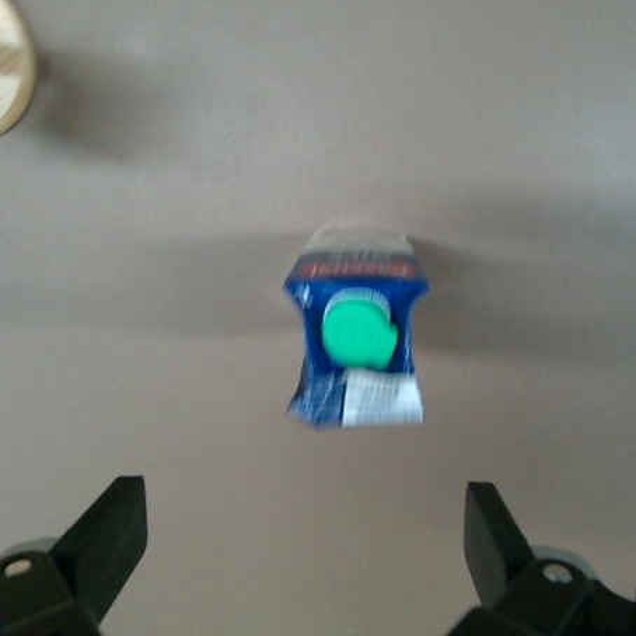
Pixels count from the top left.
Q: quick check: the green cap left or right of the tool tip
A: Hmm, right.
Q: What's the range from the camera to the green cap? Answer in inches.
A: Looks like 10.0 inches.
Q: What up/down adjustment of the end effector, in its own frame, centers it on the green cap? Answer in inches.
A: Move 1.6 inches up.
